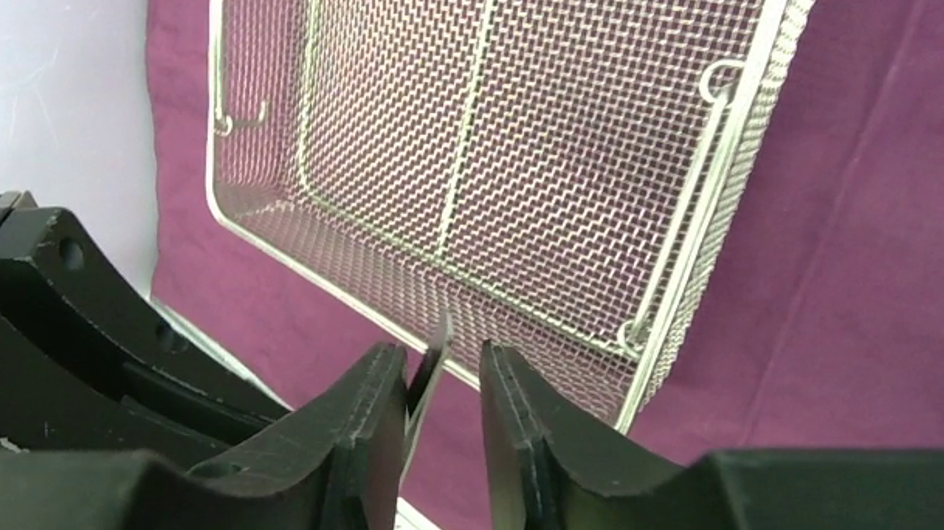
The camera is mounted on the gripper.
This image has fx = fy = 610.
fingertip-to-cloth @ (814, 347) lateral offset ... right by 169 mm
gripper advance to level with the cloth ... 68 mm
